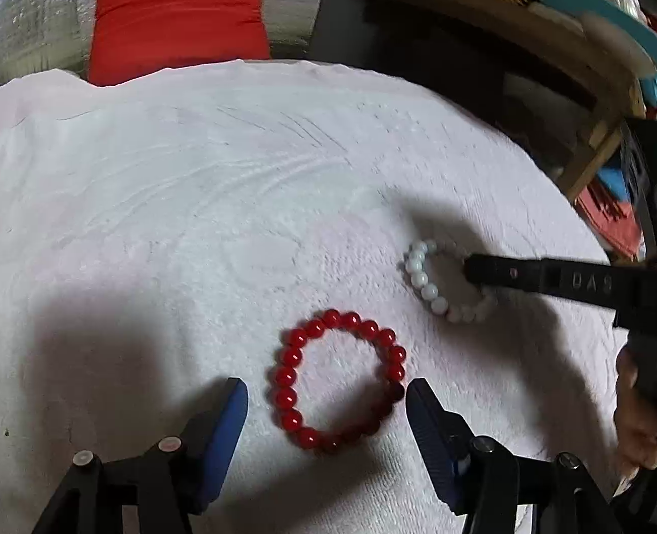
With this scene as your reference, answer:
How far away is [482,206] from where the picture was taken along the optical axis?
25.7cm

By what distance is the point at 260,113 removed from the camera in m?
0.27

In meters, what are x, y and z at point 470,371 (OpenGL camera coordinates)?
(0.075, -0.054, -0.145)

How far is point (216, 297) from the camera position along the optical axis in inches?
5.56

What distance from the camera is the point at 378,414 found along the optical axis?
122 millimetres

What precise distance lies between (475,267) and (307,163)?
0.14 m

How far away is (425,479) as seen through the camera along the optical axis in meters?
0.11

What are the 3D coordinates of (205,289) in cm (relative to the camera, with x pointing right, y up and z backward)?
(-6.0, -1.0, -14.2)

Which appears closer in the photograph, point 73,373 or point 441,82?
point 73,373

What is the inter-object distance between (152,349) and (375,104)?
0.37 meters

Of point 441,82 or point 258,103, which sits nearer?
point 258,103

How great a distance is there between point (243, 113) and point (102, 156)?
139 millimetres

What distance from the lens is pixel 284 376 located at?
12.1 centimetres

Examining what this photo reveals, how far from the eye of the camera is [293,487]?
0.316 feet

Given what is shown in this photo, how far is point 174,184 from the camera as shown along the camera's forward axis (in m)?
0.18

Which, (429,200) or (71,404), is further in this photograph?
(429,200)

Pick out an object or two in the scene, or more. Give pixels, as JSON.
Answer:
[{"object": "red bead bracelet", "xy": [338, 380]}]

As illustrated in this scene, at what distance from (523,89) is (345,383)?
2.779 ft
